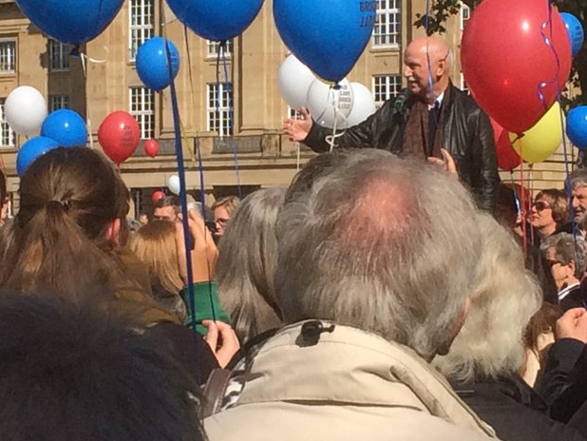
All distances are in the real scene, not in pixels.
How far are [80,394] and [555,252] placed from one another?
661cm

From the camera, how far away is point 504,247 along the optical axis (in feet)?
9.54

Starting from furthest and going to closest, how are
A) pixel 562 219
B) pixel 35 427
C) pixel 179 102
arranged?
1. pixel 179 102
2. pixel 562 219
3. pixel 35 427

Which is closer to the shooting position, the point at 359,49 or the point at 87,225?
the point at 87,225

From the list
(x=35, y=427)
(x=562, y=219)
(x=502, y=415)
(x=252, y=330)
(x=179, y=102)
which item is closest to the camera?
(x=35, y=427)

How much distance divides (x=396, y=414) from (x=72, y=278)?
1425mm

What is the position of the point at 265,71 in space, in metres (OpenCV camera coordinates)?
(-0.91, -4.80, 42.69)

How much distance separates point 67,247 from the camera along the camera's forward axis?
330 centimetres

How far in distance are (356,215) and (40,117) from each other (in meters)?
15.3

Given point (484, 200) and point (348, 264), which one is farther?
point (484, 200)

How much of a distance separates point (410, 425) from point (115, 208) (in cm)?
181

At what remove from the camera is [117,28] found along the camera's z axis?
157 ft

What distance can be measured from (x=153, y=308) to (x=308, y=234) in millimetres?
412

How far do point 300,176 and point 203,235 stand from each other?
1925mm

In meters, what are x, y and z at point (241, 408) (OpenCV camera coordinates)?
(-0.08, 0.29, 2.02)

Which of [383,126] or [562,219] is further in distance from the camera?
[562,219]

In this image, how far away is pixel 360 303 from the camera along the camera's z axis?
2120mm

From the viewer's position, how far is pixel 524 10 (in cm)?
773

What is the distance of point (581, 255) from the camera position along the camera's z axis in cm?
755

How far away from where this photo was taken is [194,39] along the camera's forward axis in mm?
44115

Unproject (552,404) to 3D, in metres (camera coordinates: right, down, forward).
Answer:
(0.77, 0.54, 3.93)

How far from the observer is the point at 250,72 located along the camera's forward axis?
42.7 meters

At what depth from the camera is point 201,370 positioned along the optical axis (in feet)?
10.3
